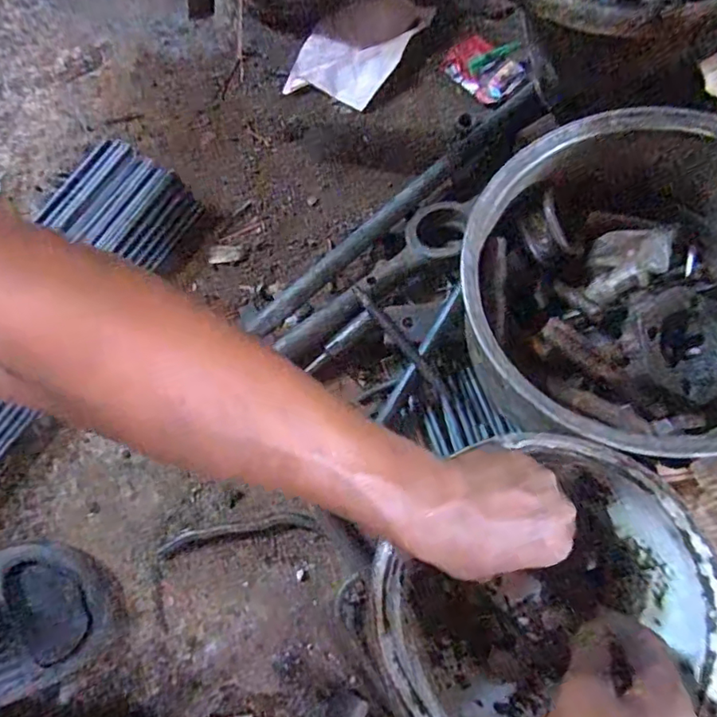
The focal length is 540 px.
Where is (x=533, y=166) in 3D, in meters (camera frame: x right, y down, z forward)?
(0.121, -0.133, 0.374)

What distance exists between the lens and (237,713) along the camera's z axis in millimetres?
437

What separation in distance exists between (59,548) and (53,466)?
7.5cm

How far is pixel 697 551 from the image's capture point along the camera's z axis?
1.104 ft

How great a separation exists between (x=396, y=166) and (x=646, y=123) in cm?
26.2

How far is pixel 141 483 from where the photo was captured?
0.490 metres

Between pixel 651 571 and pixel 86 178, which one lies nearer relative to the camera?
pixel 651 571

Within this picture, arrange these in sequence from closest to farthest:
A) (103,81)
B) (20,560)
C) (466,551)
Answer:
(466,551) < (20,560) < (103,81)

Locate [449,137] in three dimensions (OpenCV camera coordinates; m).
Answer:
(0.097, -0.235, 0.574)

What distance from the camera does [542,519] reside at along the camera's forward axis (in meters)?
0.330

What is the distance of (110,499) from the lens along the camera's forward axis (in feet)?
1.592

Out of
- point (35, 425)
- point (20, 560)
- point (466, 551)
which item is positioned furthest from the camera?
point (35, 425)

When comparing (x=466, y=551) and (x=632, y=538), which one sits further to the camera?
(x=632, y=538)

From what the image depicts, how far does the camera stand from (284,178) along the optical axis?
570mm

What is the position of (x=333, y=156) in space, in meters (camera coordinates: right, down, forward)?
(-0.027, -0.218, 0.582)

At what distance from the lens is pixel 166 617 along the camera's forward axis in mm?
457

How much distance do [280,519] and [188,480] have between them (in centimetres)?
9.1

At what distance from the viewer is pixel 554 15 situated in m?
0.401

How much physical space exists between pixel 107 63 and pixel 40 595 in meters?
0.555

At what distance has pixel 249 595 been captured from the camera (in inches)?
18.14

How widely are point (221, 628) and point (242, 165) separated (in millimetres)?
449

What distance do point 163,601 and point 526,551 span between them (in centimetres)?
30.9

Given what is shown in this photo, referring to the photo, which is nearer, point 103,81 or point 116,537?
point 116,537
